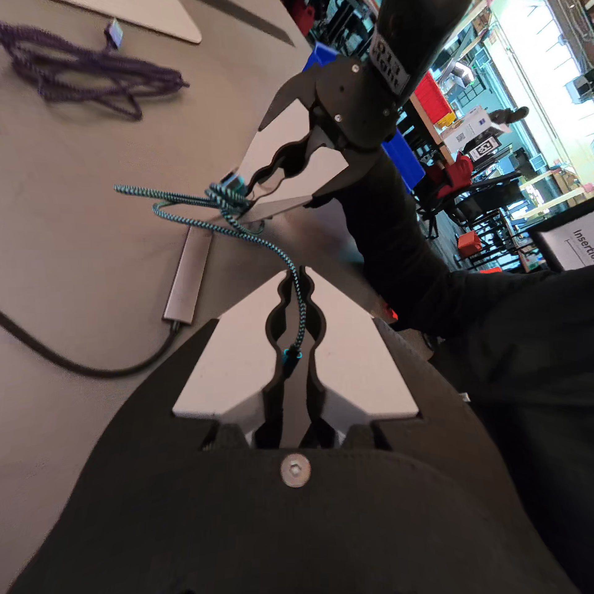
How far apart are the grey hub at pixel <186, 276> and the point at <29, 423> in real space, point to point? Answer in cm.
12.5
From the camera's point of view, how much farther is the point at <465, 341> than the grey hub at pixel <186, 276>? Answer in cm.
13.1
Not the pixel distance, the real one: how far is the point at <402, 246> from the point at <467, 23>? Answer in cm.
742.8
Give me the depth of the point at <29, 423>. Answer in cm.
13.1
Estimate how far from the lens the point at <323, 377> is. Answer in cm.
7.2
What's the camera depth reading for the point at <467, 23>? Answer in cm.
475.4
